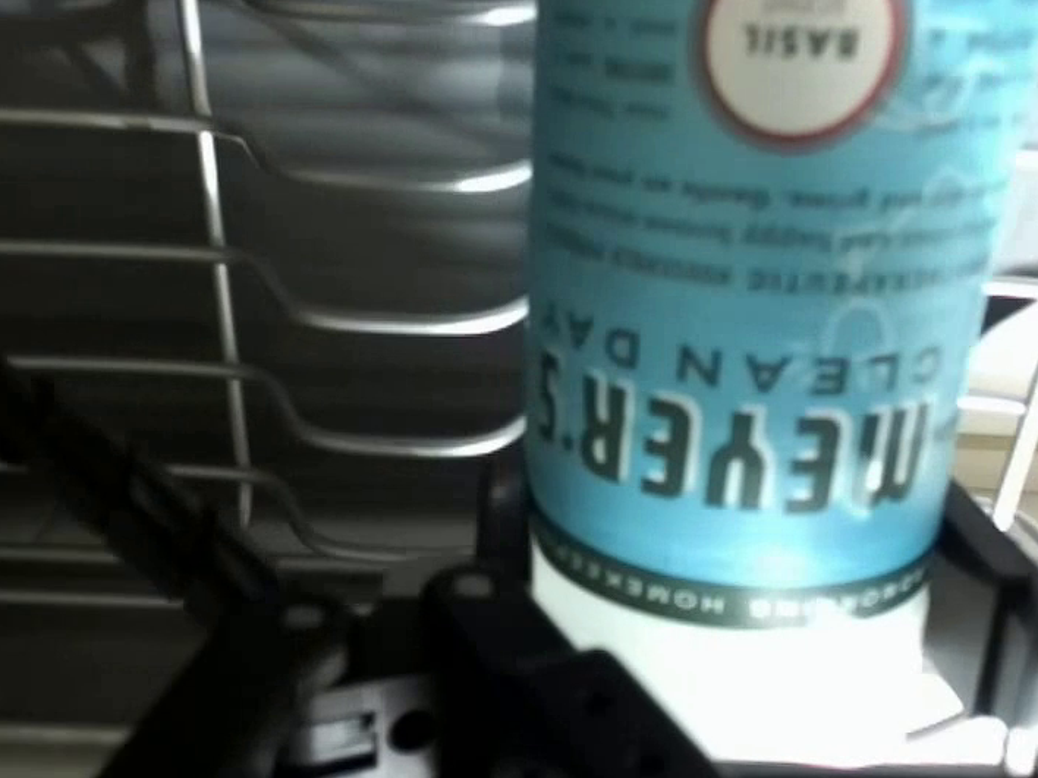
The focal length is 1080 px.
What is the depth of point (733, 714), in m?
0.138
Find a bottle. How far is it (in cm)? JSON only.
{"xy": [796, 18], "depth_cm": 10.5}
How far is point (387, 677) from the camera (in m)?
0.115
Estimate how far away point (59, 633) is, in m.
0.257
